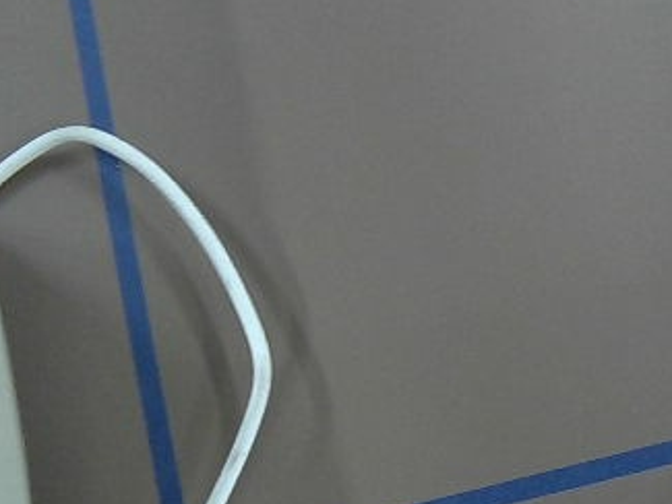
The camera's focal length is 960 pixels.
1. What depth does the camera see the surface at column 621, row 197 at?
approximately 41 cm
2. Using depth, how far is the surface at column 412, row 13 from the surface at column 110, row 85?
approximately 14 cm
3. what is distance of the surface at column 534, row 21 to the camera
approximately 43 cm
4. Estimate depth: the surface at column 412, row 13.
approximately 43 cm
5. What depth does the camera see the surface at column 242, row 399 at?
approximately 40 cm
6. Camera distance of the surface at column 617, row 238?
approximately 41 cm
